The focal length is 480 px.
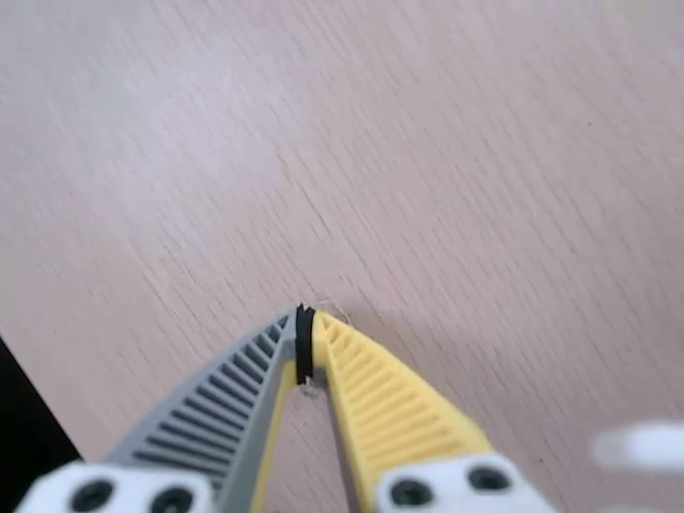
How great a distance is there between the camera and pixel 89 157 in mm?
140

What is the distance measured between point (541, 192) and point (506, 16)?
0.147ft

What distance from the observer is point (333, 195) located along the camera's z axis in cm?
13.2

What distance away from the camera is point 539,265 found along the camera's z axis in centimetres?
12.8

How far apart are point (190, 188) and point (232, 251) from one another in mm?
21

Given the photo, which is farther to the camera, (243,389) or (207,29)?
(207,29)

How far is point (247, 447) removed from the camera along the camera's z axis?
83 millimetres

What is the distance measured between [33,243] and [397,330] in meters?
0.110

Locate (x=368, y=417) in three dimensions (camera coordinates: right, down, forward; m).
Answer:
(0.007, 0.032, 0.093)

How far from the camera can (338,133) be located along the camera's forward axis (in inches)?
5.12

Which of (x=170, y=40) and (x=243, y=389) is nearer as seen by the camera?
(x=243, y=389)

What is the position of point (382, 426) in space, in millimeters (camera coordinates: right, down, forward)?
(10, 33, 90)

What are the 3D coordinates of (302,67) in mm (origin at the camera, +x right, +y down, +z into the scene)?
(-7, -48, 129)

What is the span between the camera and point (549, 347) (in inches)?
5.15

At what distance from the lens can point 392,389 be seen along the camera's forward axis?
0.323 feet

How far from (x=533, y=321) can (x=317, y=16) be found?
9.8 centimetres

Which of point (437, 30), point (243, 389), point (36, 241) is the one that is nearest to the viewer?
point (243, 389)

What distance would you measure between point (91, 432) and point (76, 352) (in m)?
0.026

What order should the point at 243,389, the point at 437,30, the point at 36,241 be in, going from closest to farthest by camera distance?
the point at 243,389 → the point at 437,30 → the point at 36,241

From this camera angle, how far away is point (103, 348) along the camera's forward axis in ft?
0.483

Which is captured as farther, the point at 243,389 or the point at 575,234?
the point at 575,234

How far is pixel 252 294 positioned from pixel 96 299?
1.88 inches

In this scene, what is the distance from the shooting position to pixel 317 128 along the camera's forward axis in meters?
0.131
